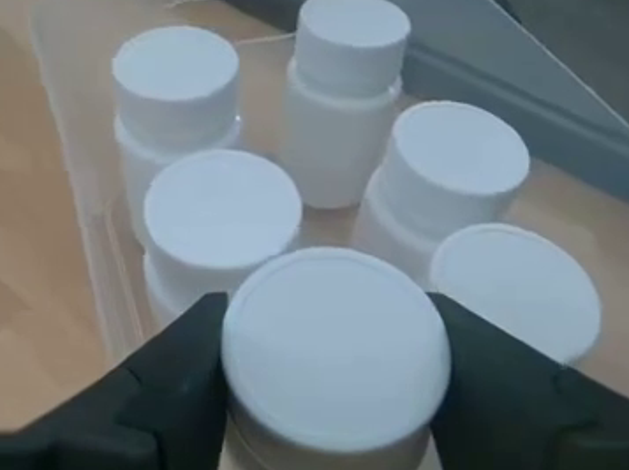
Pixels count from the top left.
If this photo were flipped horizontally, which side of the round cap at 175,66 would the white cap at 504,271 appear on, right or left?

Left.

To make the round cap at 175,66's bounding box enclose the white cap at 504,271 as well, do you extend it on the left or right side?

Right.

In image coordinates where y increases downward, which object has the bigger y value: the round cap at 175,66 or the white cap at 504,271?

The white cap.

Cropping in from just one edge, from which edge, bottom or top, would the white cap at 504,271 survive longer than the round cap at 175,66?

Top.

